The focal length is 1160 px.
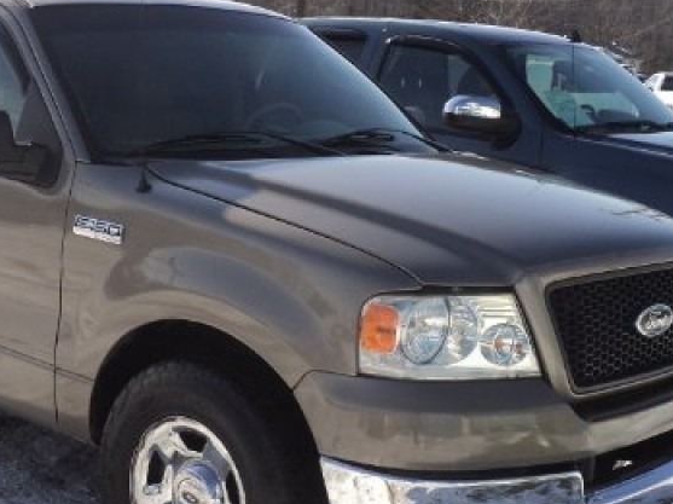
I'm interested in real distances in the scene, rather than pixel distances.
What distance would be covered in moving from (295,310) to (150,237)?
23.0 inches

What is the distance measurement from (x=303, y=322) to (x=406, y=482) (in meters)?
0.49

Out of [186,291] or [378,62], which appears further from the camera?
[378,62]

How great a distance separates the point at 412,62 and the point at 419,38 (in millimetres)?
145

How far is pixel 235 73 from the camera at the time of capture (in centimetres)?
422

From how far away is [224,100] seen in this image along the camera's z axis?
4080mm

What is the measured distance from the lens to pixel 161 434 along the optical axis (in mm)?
3355

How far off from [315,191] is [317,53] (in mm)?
1431

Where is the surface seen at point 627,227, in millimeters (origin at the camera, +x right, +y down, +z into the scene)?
(860, -68, 3555)

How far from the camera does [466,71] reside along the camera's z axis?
6.88 metres

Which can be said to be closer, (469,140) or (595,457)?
(595,457)

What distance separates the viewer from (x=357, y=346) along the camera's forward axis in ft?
9.70

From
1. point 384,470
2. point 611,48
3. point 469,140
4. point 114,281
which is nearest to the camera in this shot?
point 384,470

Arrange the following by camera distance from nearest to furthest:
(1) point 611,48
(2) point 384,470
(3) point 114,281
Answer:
(2) point 384,470 → (3) point 114,281 → (1) point 611,48

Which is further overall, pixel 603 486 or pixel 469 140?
pixel 469 140

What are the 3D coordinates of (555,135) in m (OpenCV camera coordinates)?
(1.17, -0.62, 6.47)

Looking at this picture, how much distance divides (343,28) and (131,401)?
4471mm

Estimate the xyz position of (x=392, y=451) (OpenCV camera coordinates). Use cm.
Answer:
(14, 50, 292)

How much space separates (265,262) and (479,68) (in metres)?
3.96

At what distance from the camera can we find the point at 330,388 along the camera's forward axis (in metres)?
2.97

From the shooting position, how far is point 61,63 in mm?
3844

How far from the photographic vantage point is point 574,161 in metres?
6.36

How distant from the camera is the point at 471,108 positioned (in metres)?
6.05
